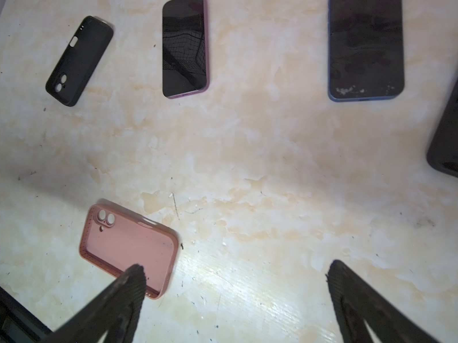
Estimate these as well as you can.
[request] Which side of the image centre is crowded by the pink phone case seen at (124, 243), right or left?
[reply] Left
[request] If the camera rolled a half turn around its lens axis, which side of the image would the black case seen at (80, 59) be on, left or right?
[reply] Right
